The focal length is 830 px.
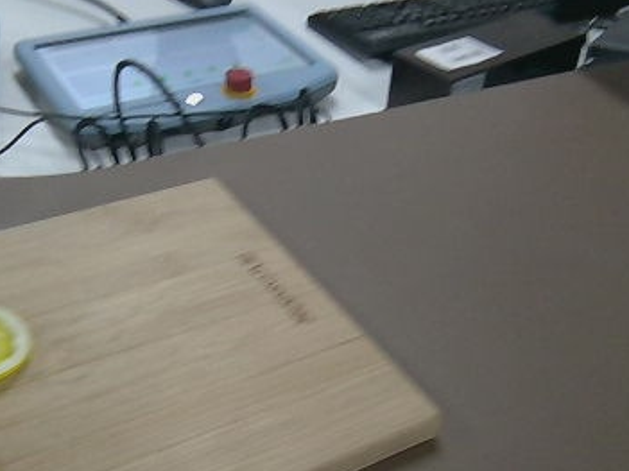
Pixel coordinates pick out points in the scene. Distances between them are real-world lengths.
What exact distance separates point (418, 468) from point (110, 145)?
484 millimetres

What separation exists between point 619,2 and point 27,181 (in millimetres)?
593

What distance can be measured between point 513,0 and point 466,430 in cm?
88.1

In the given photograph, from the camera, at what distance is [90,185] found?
563 mm

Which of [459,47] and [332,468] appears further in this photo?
[459,47]

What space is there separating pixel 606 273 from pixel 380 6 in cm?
67.2

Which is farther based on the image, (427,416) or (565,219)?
(565,219)

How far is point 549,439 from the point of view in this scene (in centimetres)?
41.4

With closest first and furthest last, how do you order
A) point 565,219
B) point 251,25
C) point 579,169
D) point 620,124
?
point 565,219, point 579,169, point 620,124, point 251,25

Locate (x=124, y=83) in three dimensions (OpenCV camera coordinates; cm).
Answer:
(-19.4, -15.5, 86.0)

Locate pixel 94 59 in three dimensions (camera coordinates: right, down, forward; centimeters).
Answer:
(-23.8, -18.9, 91.1)

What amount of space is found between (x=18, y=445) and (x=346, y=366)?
0.163 meters

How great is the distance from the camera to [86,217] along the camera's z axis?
508mm

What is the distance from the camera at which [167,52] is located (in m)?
0.934

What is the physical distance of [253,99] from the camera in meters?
0.844

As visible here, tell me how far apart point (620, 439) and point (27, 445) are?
28.8cm

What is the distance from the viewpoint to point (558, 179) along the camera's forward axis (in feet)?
2.037

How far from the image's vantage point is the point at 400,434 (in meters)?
0.390

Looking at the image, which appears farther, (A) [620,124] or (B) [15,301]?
(A) [620,124]

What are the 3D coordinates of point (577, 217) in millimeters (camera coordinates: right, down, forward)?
(180, -12, 583)

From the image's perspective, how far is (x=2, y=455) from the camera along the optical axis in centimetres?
35.6

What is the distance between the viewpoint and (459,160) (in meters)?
0.634

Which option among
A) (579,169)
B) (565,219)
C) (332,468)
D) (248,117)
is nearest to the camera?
(332,468)
